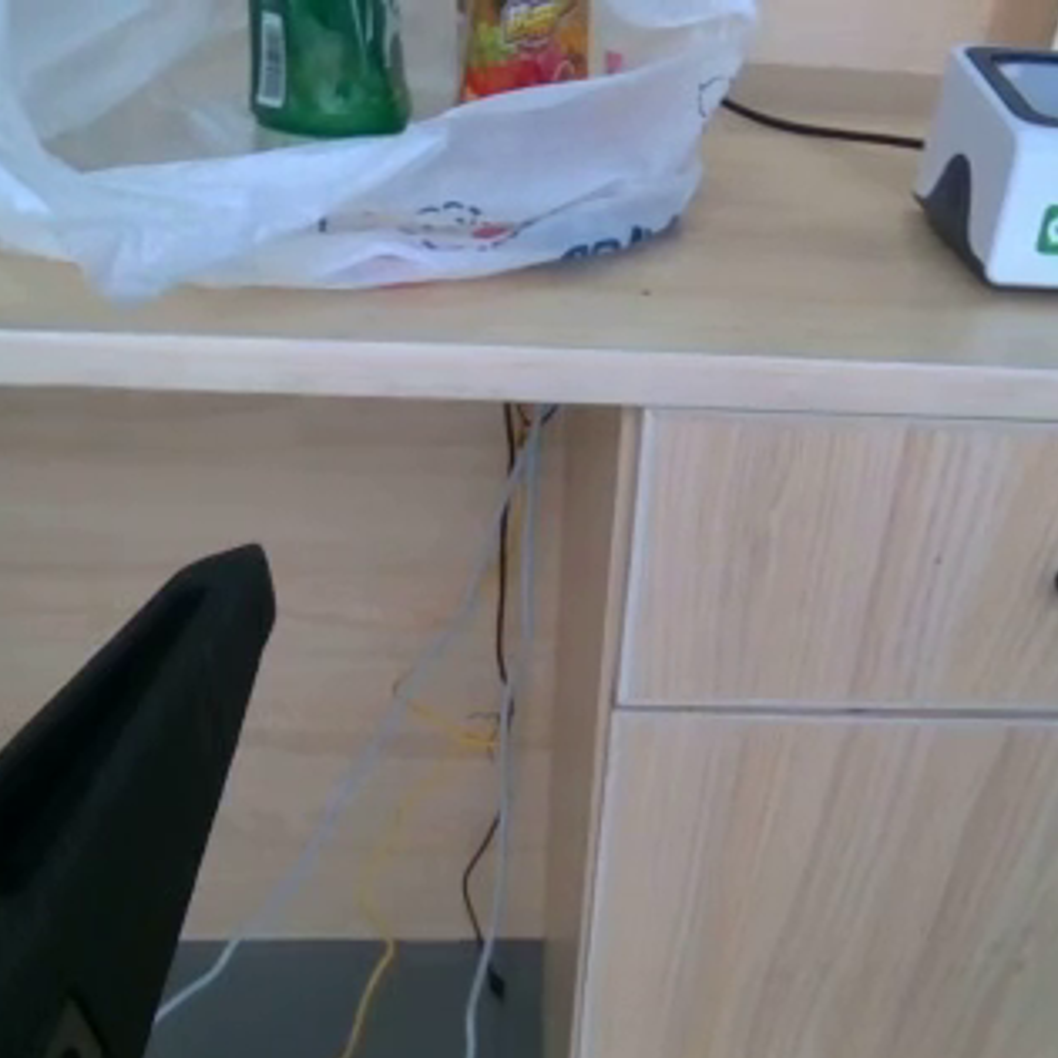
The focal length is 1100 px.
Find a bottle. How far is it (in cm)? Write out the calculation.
Pixel: (327, 82)
Endpoints: (253, 68), (404, 68)
Size in the image = 404 − 253 = 151 px
Actual size ≈ 6.3 cm
Distance = focal length × actual size / size in the image = 1100 × 6.3 / 151 = 45.9 cm
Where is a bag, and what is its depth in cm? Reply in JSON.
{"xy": [431, 213], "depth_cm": 36.0}
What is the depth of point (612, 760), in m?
0.47
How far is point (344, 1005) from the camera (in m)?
1.19
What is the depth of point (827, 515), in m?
0.40
